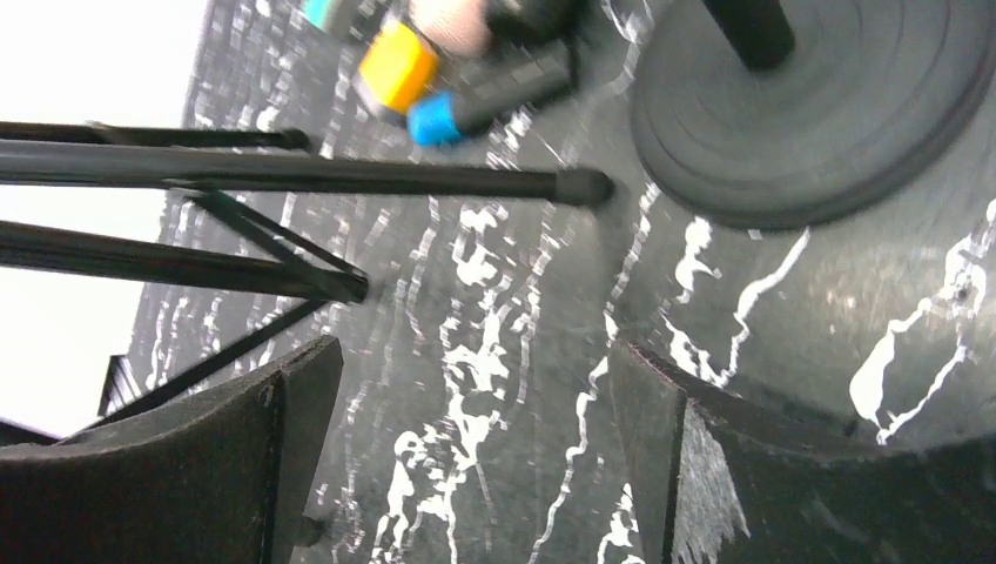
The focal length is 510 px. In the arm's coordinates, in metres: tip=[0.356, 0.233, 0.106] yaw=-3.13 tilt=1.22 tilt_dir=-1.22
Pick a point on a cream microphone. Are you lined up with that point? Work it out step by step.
Cream microphone: at (465, 41)
Going straight down, the gripper lands at: (618, 361)
Error right in the image ≈ -0.059 m
Error up in the image ≈ 0.167 m
Image right, in the arm's axes = (cos(yaw), sin(yaw)) = (cos(-3.13), sin(-3.13)) = (-1.000, -0.012)
Image up, in the arm's axes = (-sin(yaw), cos(yaw)) = (0.012, -1.000)
Move = error right × image right + error up × image up = -0.059 × (-1.000, -0.012) + 0.167 × (0.012, -1.000) = (0.061, -0.166) m
New position = tip + move = (0.356, 0.233) + (0.061, -0.166) = (0.417, 0.067) m
Distance to move = √(0.061² + (-0.166)²) = 0.177 m
Lined up (within 0.02 m)? 0.177 ≥ 0.02, so no
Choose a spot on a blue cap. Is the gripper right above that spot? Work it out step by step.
Blue cap: at (433, 129)
Going straight down, the gripper lands at: (618, 361)
Error right in the image ≈ -0.094 m
Error up in the image ≈ 0.134 m
Image right, in the arm's axes = (cos(yaw), sin(yaw)) = (cos(-3.13), sin(-3.13)) = (-1.000, -0.012)
Image up, in the arm's axes = (-sin(yaw), cos(yaw)) = (0.012, -1.000)
Move = error right × image right + error up × image up = -0.094 × (-1.000, -0.012) + 0.134 × (0.012, -1.000) = (0.096, -0.133) m
New position = tip + move = (0.356, 0.233) + (0.096, -0.133) = (0.452, 0.100) m
Distance to move = √(0.096² + (-0.133)²) = 0.164 m
Lined up (within 0.02 m)? 0.164 ≥ 0.02, so no
